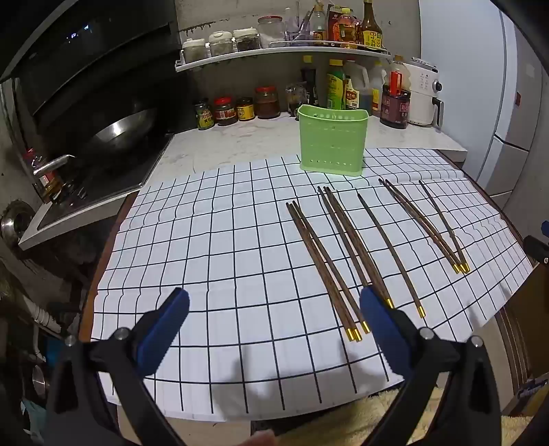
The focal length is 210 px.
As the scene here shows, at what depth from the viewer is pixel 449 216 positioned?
0.323 metres

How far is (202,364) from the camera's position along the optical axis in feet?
0.679

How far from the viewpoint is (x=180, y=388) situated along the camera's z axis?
0.602 ft

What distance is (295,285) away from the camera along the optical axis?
0.273 m

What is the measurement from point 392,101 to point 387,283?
692mm

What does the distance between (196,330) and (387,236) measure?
0.317 m

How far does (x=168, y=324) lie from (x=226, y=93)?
2.889 feet

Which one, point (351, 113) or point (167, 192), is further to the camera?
point (167, 192)

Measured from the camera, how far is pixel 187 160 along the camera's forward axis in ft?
1.890

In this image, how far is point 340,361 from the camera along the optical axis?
0.199 meters

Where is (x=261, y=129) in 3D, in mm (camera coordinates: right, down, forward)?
(-45, -356, 675)

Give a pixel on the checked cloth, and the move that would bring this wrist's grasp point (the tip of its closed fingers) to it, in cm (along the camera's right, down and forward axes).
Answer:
(205,240), offset (-11.4, -2.0, 21.0)

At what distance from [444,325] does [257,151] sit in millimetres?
570

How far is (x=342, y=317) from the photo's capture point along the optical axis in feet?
0.771

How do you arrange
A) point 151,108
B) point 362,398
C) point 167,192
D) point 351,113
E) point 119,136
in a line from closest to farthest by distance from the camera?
point 362,398 → point 351,113 → point 167,192 → point 119,136 → point 151,108

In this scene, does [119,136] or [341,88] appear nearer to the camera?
[119,136]

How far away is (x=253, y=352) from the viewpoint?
21.6 cm

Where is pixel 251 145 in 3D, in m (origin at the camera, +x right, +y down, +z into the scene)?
(-0.066, -0.253, 0.586)
